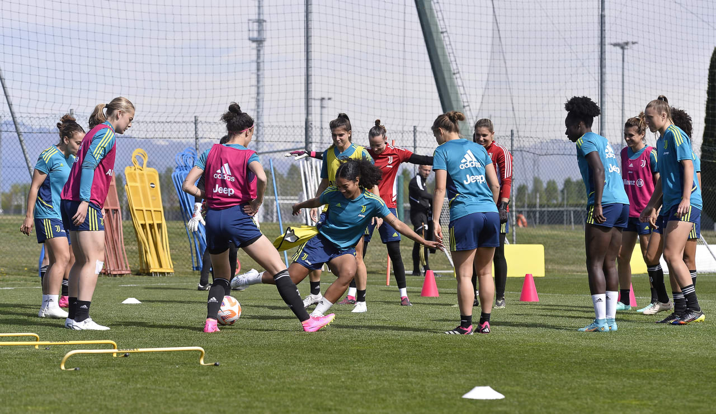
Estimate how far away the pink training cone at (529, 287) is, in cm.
1898.4
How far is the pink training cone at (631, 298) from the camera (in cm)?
1767.2
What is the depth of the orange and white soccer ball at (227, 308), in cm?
1342.2
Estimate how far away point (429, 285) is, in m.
20.45
